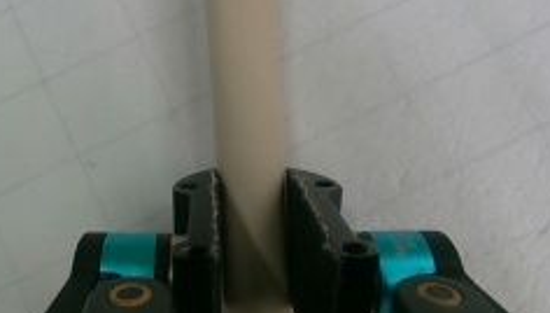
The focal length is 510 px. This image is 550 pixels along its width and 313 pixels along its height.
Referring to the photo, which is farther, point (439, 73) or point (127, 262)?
point (439, 73)

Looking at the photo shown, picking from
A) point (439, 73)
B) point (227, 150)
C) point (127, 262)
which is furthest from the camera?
point (439, 73)

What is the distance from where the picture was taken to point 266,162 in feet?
0.320

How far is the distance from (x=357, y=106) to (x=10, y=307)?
0.293 feet

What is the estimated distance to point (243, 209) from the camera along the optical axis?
3.72 inches

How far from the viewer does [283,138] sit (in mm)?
105

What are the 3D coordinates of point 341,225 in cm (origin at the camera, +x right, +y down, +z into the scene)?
(1.0, 1.1, 7.8)

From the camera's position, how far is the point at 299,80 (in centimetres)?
11.8

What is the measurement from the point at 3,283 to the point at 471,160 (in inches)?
4.23

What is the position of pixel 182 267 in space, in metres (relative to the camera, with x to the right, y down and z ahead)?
(-0.012, 0.015, 0.066)

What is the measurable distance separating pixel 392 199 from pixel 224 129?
0.041m

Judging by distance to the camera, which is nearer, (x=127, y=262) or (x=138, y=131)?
(x=127, y=262)

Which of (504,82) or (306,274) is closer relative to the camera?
(306,274)

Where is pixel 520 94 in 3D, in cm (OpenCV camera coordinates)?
(5.4, -1.3, 12.3)

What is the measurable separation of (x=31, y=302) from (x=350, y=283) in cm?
7.3

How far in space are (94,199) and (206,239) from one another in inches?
1.92

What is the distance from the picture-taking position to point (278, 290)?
3.63 inches

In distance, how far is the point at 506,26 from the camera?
126 mm

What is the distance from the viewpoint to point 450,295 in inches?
2.67

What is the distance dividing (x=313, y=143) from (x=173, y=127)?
32 mm

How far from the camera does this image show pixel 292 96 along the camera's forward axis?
117 millimetres

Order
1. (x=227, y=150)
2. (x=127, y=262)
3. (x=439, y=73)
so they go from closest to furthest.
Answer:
1. (x=127, y=262)
2. (x=227, y=150)
3. (x=439, y=73)

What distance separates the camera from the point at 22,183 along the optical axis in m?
0.107
